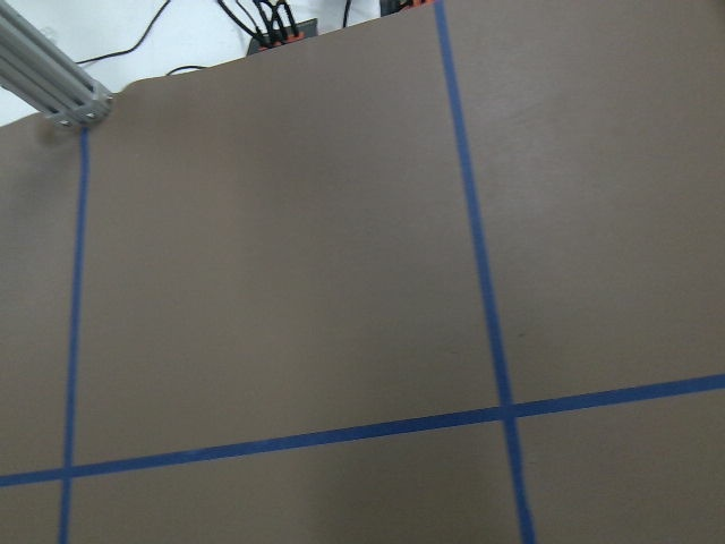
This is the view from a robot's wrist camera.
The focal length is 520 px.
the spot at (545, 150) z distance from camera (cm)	45.6
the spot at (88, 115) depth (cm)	57.2
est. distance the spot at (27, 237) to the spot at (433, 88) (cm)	45.4
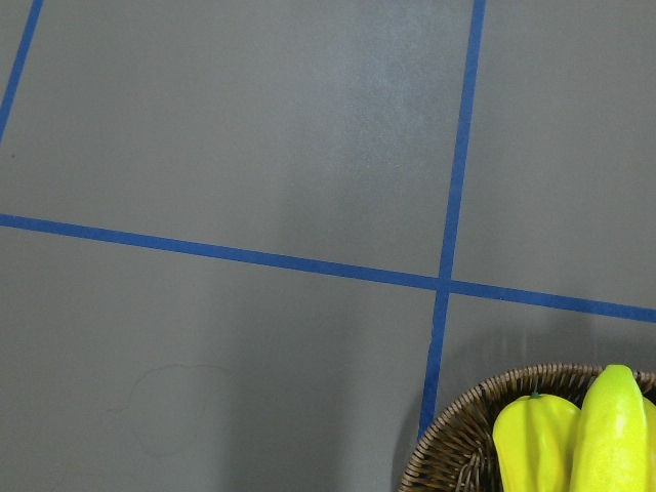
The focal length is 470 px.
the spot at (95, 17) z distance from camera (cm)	43.1
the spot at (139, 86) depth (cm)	41.7
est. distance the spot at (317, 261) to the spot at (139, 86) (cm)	22.2
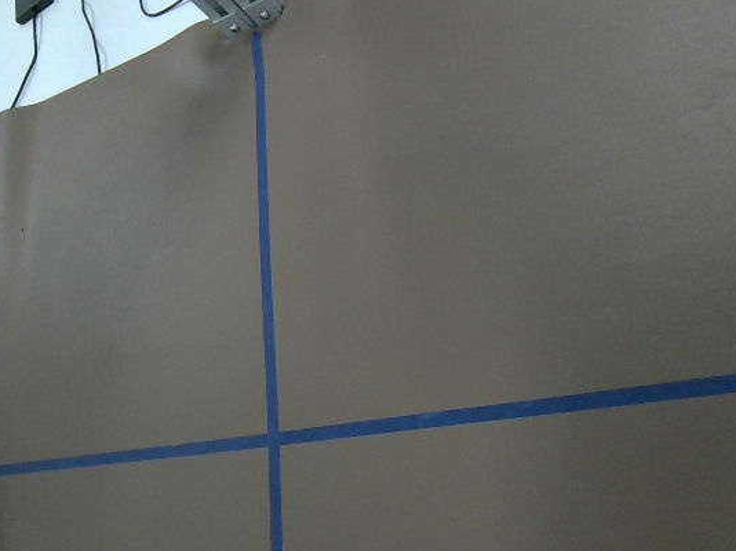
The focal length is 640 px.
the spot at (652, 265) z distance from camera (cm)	38.9
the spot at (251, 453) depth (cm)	48.0
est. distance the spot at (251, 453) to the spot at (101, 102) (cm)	41.5
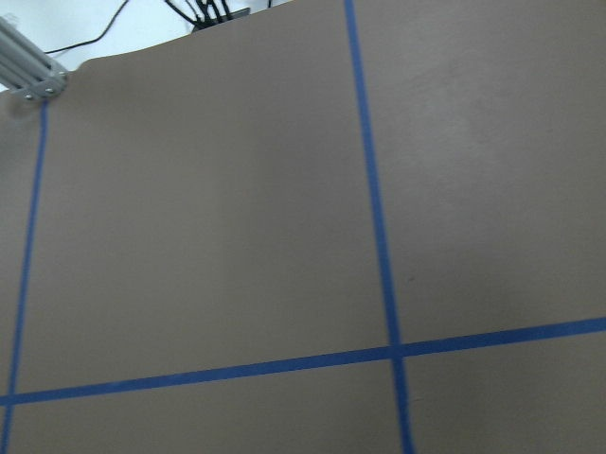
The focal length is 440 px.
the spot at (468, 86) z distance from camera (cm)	41.5
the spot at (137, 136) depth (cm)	50.8
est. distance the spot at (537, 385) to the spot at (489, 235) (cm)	12.1
